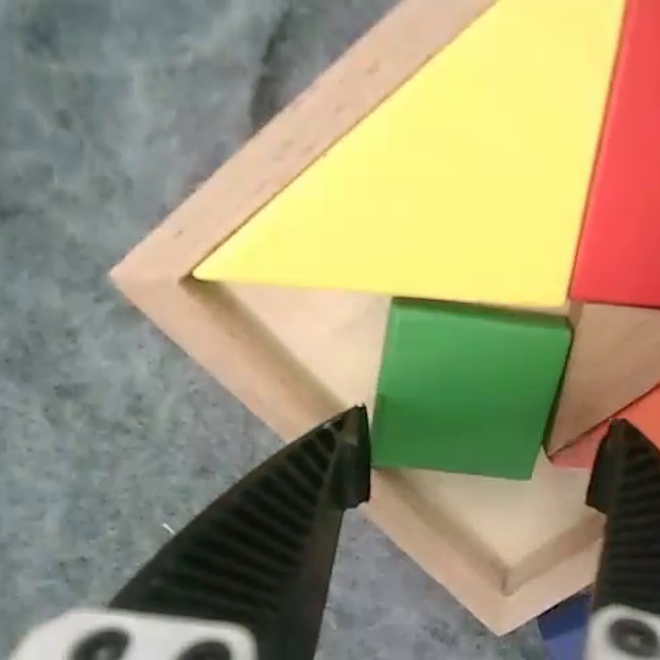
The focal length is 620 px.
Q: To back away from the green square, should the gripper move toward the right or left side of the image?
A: left
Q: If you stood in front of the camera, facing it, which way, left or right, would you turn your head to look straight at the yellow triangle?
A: left
